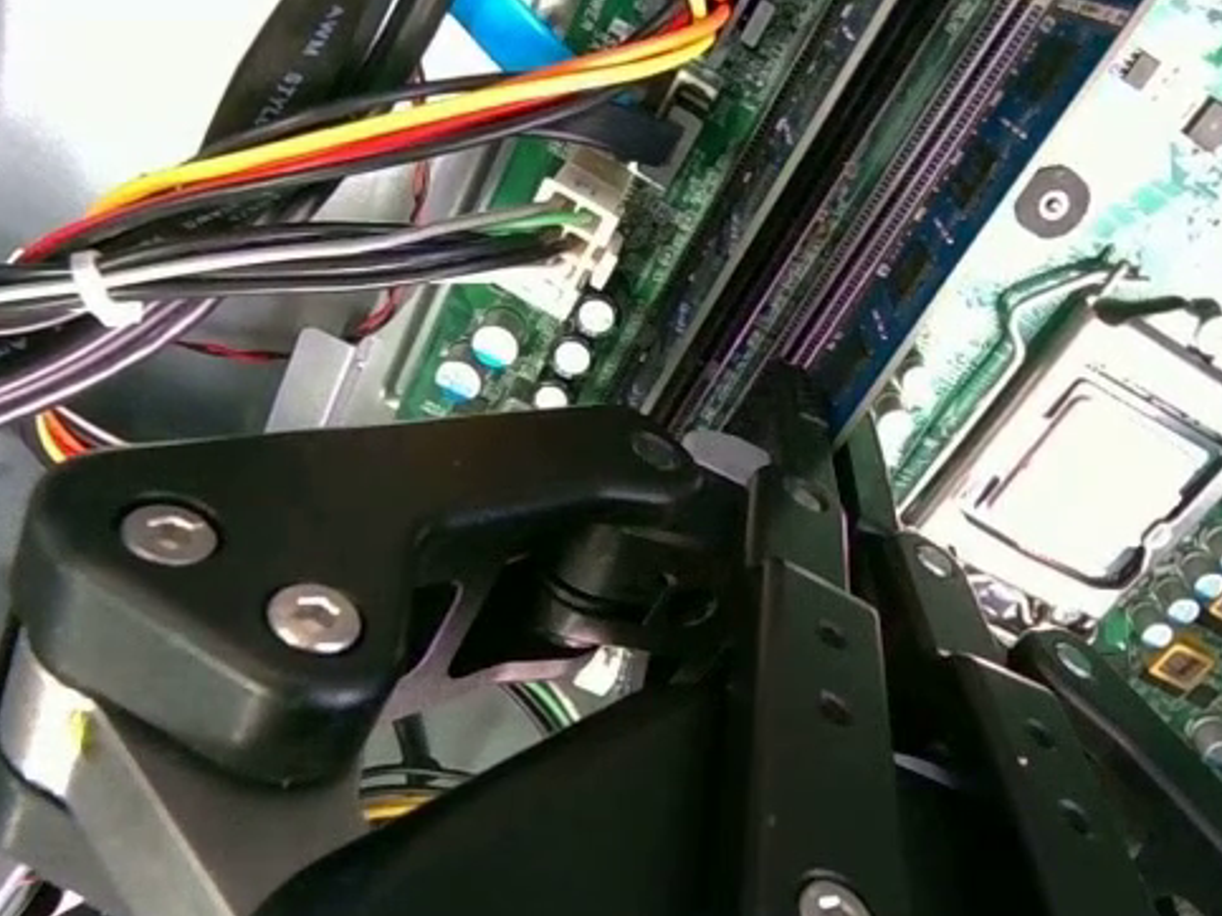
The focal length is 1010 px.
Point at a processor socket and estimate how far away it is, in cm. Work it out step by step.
Pixel: (1106, 449)
Edge pixels: (1004, 580), (1189, 352)
Size in the image = √((1189 - 1004)² + (580 - 352)²) = 294 px
Physical size ≈ 5.4 cm
Distance = focal length × physical size / size in the image = 1010 × 5.4 / 294 = 18.6 cm
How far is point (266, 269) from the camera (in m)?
0.12
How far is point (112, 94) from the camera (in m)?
0.17
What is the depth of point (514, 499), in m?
0.10
